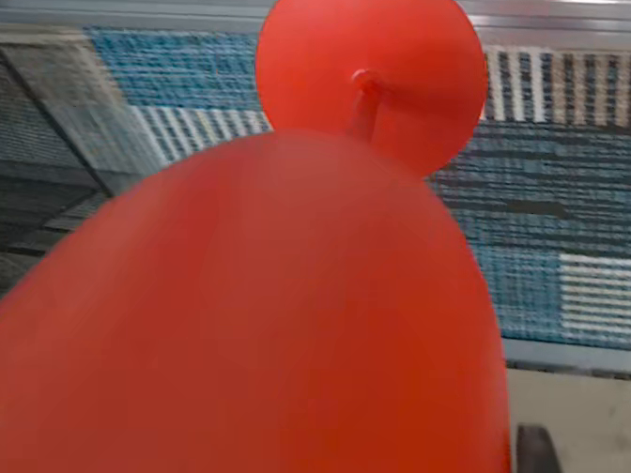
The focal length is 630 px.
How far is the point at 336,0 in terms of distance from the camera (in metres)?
0.188

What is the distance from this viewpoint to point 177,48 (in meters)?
0.516

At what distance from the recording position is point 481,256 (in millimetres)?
579

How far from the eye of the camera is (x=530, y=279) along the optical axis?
1.900 ft

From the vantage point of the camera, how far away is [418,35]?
0.189 meters

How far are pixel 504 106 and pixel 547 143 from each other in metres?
0.046

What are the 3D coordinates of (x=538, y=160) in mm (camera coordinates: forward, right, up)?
(469, 171, 53)

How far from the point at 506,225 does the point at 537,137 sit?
0.345 feet

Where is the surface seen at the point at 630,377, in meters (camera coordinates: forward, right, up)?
(0.566, 0.291, -0.128)

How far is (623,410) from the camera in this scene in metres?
0.545

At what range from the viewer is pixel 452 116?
198mm

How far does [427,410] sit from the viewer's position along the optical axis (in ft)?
0.252

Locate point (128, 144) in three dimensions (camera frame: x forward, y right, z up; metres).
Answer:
(0.627, -0.155, 0.081)

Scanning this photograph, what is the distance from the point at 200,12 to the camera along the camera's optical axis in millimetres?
405
